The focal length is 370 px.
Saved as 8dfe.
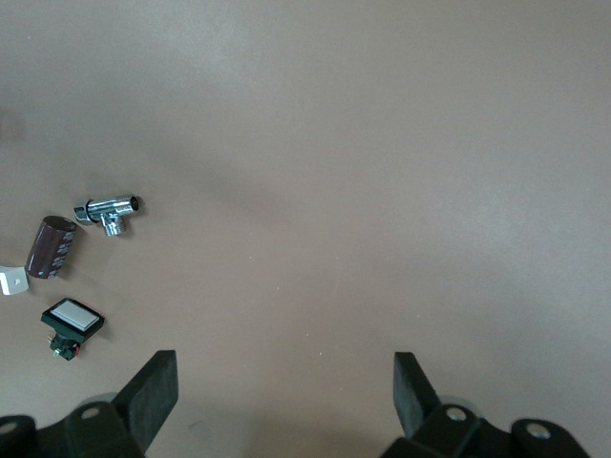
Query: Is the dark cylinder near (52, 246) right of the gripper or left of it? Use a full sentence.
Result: Relative to the gripper, the dark cylinder near (52, 246) is on the left.
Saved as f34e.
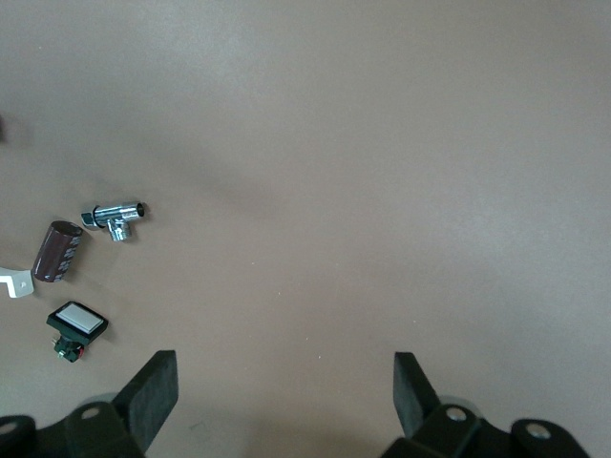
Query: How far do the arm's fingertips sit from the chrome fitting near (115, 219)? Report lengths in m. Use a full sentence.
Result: The distance separating the chrome fitting near (115, 219) from the fingertips is 0.29 metres.
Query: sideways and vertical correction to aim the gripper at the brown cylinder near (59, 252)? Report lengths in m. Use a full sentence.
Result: Lining the jaws up with the brown cylinder near (59, 252) requires a translation of 0.25 metres to the left and 0.02 metres up.
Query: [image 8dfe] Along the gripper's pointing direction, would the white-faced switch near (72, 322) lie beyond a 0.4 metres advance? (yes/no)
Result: no
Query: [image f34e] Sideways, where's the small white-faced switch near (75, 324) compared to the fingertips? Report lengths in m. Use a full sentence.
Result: Laterally, the small white-faced switch near (75, 324) lies away from the gripper tips by 0.24 metres to the left.
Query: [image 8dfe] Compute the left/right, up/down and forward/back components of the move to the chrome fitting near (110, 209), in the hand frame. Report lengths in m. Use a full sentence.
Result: In the tool frame, the chrome fitting near (110, 209) is offset from the fingertips by 0.18 metres to the left, 0.07 metres up and 0.20 metres forward.
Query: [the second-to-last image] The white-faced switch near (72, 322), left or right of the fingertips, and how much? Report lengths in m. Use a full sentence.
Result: I need to move sideways to line up with the white-faced switch near (72, 322), and the move is 0.24 metres to the left.
